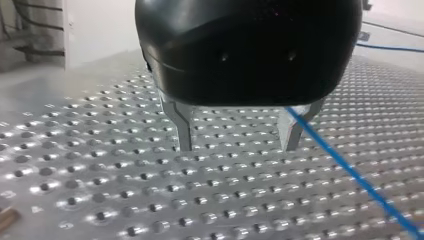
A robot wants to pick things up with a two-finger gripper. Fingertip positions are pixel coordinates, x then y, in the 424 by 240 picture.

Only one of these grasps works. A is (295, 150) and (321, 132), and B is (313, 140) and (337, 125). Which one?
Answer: A

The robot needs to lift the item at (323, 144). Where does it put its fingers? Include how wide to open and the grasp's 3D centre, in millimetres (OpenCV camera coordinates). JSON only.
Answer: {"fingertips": [[309, 153], [329, 141]], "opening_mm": 39, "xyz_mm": [94, 16, 275]}

